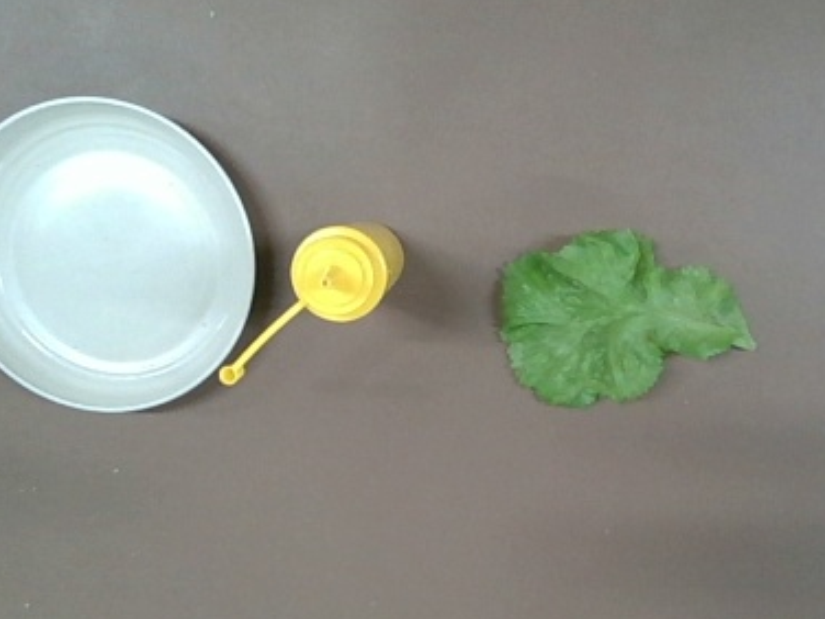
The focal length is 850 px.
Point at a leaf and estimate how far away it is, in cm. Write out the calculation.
Pixel: (593, 308)
Edges: (509, 352), (717, 277)
Size in pixels = √((717 - 509)² + (352 - 277)²) = 221 px
Physical size ≈ 14.5 cm
Depth = focal length · physical size / size in pixels = 850 · 14.5 / 221 = 55.8 cm
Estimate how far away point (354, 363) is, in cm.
57.4
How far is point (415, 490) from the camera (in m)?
0.591
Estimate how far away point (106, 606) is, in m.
0.607
